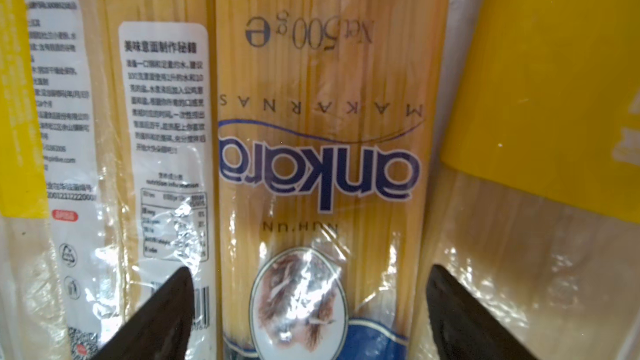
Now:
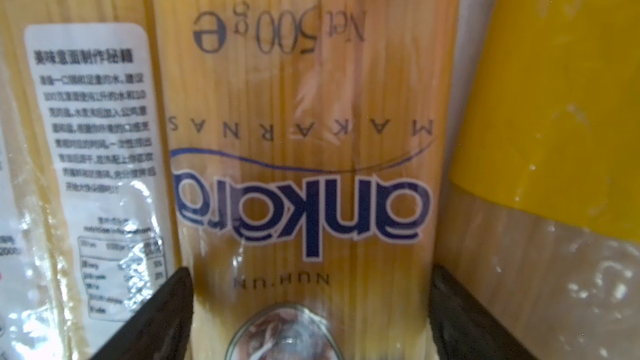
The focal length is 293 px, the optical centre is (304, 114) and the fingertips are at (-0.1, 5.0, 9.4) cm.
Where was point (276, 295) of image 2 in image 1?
[295, 239]
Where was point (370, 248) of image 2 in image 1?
[371, 204]
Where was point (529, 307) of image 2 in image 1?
[499, 260]
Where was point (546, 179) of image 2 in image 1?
[511, 155]
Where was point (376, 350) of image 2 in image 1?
[373, 290]
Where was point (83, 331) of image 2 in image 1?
[137, 267]
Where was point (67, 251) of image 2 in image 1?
[131, 200]
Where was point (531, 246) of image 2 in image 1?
[500, 210]
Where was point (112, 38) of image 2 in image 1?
[183, 34]
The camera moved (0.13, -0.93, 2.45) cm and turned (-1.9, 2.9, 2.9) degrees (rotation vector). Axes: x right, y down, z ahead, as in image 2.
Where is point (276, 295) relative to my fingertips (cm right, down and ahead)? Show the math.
Same point in image 1: (295, 239)
Lens distortion: small
With the camera's turn undone = (295, 239) rotated by (1.9, -2.9, -2.9) degrees = (286, 229)
Shift in y = 229 − 295 = -66 px
Pixels from centre = 229 − 114 = 115 px
Depth = (focal length × move down − pixels from centre × move ahead) / shift = (293 × (-0.93) − 115 × 2.45) / (-66) = (-272.49 − 281.75) / (-66) = -554.24 / (-66) = 8.4 cm
Right of the camera ≈ -0.8 cm
Down from the camera ≈ 4.9 cm
Offset = (right, down, depth) − fingertips = (-0.8, 4.9, 8.4) − (-0.1, 5.0, 9.4) = (-0.7, -0.1, -1.0) cm
Is that point where the fingertips would close? yes
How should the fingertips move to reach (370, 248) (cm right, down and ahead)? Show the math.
Same point in image 1: (371, 204)
Lens distortion: small
With the camera's turn undone = (371, 204) rotated by (1.9, -2.9, -2.9) degrees = (359, 190)
Shift in y = 190 − 248 = -58 px
Pixels from centre = 190 − 114 = 76 px
Depth = (focal length × move down − pixels from centre × move ahead) / shift = (293 × (-0.93) − 76 × 2.45) / (-58) = (-272.49 − 186.2) / (-58) = -458.69 / (-58) = 7.9 cm
Right of the camera ≈ 1.8 cm
Down from the camera ≈ 3.4 cm
Offset = (right, down, depth) − fingertips = (1.8, 3.4, 7.9) − (-0.1, 5.0, 9.4) = (1.9, -1.6, -1.5) cm
Is that point where the fingertips would close? no
